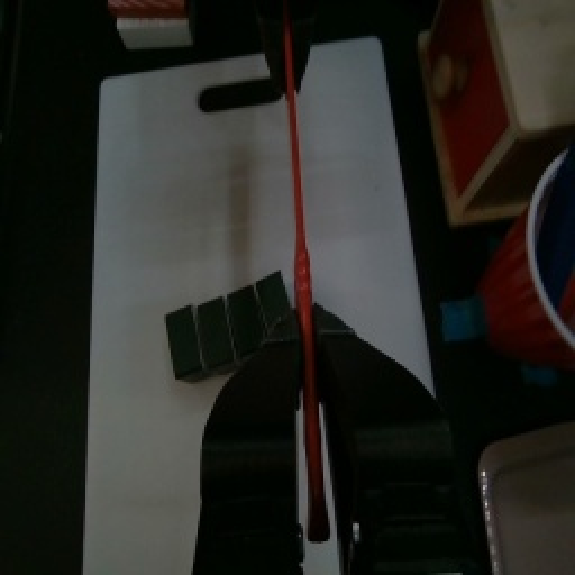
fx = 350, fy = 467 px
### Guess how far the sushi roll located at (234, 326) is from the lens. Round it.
That's 26 centimetres.

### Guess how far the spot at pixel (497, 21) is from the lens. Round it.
That's 22 centimetres.

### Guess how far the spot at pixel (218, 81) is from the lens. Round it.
That's 35 centimetres.

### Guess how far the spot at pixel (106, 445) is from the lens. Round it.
That's 29 centimetres.

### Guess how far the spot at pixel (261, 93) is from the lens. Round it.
That's 34 centimetres.

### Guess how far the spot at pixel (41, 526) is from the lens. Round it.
That's 28 centimetres.

